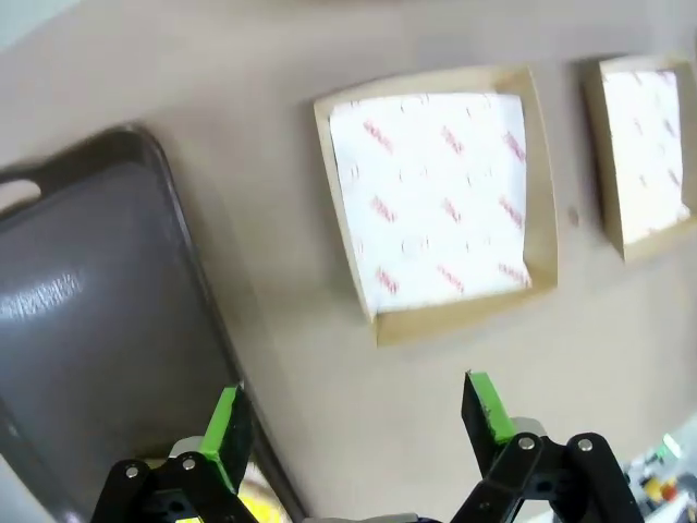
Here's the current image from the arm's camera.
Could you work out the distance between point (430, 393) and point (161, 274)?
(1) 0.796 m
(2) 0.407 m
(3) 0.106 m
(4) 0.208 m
4
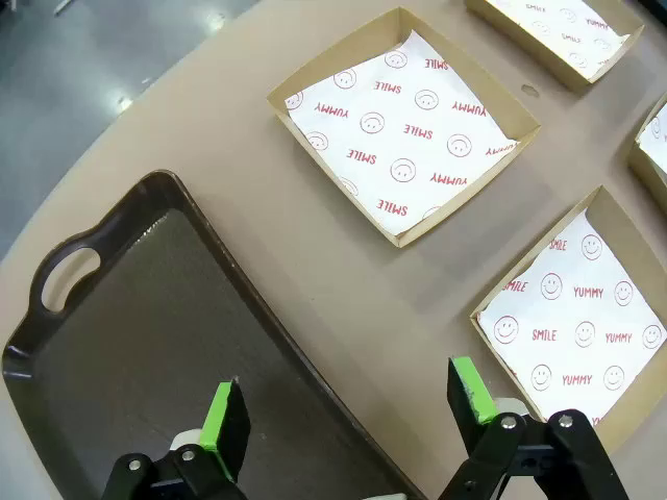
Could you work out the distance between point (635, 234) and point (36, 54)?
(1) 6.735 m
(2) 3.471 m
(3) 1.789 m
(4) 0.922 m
3
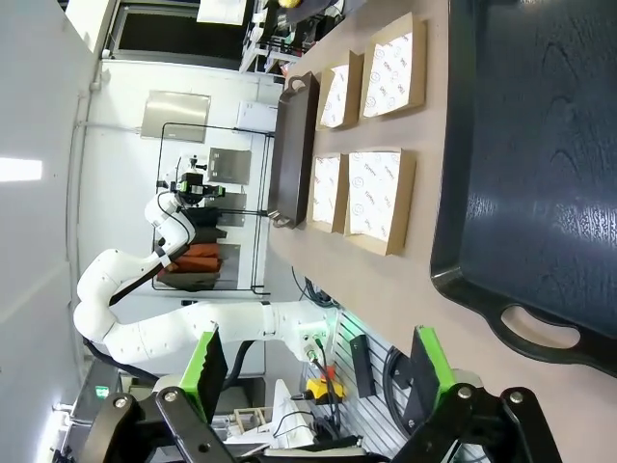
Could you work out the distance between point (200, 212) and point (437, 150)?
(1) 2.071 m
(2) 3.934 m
2
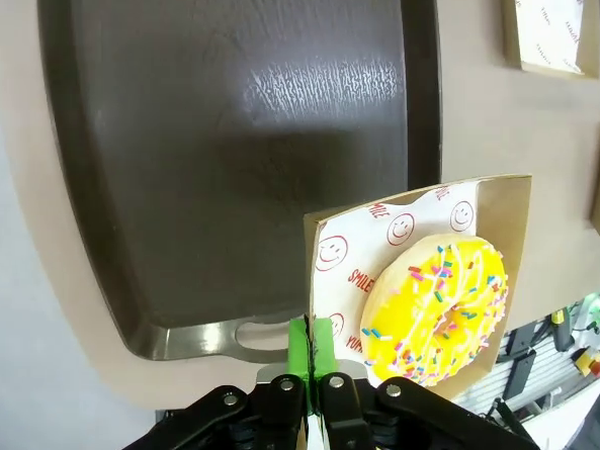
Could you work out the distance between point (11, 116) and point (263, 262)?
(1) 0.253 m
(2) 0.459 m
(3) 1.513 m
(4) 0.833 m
1
